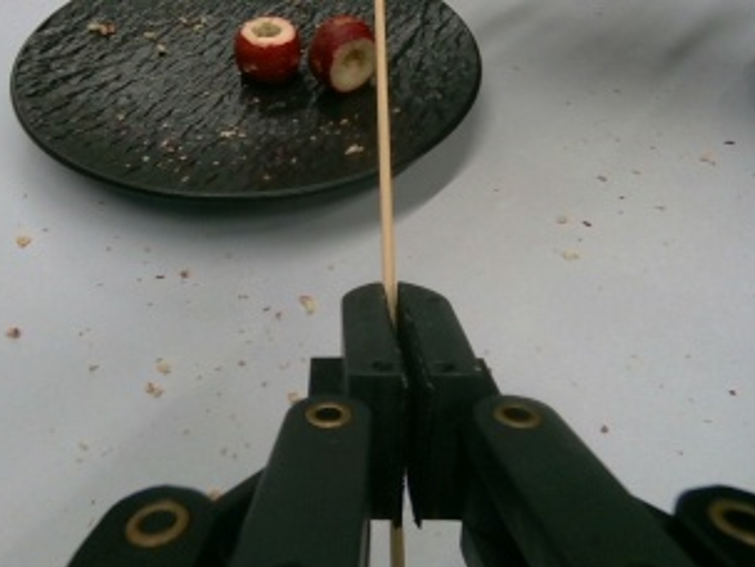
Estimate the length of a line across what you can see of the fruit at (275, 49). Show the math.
Real size ≈ 2.9 cm
Endpoints: (234, 49), (299, 49)
Size in pixels = 299 - 234 = 65 px
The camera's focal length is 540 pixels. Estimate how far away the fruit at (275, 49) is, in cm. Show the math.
Distance from the camera = focal length × real size / size in pixels = 540 × 2.9 / 65 = 24.1 cm
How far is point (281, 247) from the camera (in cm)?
20.2
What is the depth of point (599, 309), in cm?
18.6
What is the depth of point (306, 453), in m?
0.06
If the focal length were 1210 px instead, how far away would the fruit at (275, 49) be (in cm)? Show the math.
Distance from the camera = focal length × real size / size in pixels = 1210 × 2.9 / 65 = 54.0 cm
